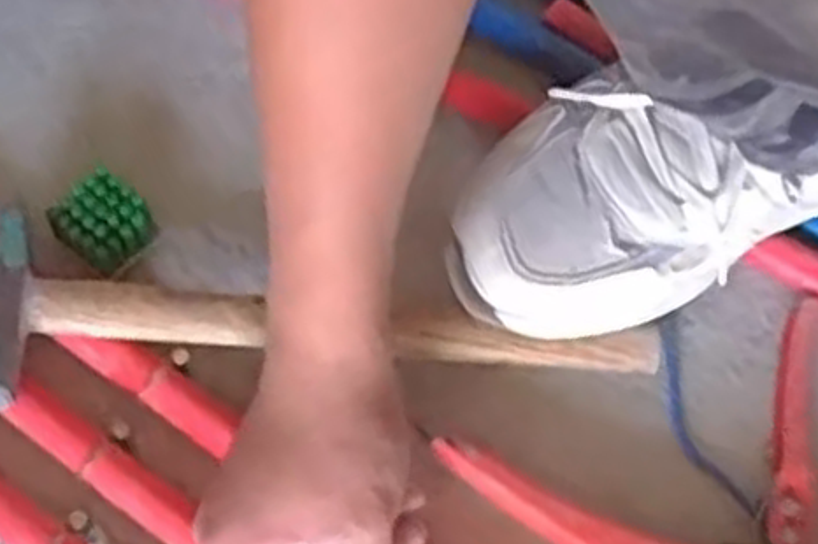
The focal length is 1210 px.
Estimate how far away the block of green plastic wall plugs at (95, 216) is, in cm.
57.6
